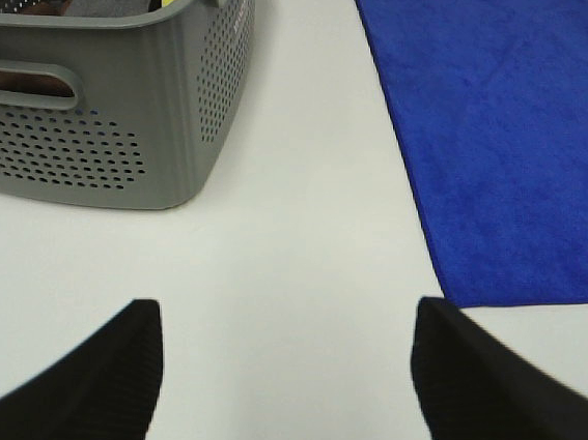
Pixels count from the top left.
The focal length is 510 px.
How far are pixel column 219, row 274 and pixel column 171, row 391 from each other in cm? 9.5
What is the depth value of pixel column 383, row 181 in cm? 48.0
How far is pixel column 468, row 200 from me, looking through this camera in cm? 47.0
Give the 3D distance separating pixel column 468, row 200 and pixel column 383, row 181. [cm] 7.8
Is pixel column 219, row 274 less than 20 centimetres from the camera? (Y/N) N
